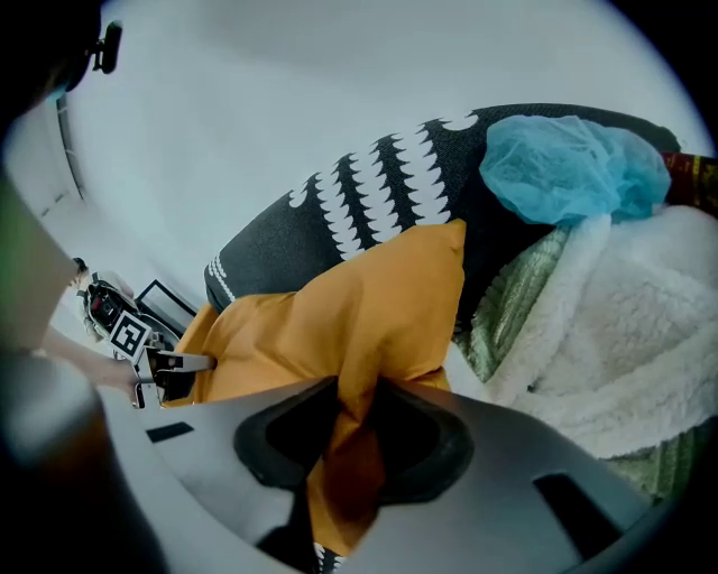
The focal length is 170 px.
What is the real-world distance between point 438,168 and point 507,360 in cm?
22.3

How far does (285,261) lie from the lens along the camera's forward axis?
341 mm

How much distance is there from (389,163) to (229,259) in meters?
0.50

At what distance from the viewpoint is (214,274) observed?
1.710 feet

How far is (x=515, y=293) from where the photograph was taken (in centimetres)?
14.2

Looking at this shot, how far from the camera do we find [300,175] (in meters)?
0.27

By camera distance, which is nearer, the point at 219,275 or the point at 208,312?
the point at 219,275

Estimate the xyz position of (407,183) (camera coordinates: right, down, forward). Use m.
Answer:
(0.058, -0.131, 0.183)

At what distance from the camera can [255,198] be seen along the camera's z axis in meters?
0.33

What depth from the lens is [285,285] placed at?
0.38 meters

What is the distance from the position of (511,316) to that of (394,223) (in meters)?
0.18

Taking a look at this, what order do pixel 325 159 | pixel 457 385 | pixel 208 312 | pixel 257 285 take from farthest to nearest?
pixel 208 312 → pixel 257 285 → pixel 325 159 → pixel 457 385

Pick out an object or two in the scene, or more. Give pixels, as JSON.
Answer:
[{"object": "pillow", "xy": [336, 314]}]

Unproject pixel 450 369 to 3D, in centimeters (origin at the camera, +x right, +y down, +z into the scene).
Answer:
(12.0, 10.6, 19.9)

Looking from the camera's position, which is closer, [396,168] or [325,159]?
[396,168]

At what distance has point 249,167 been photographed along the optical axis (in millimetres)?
274

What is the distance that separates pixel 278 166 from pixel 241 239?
21.0 cm

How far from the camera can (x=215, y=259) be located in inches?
19.07
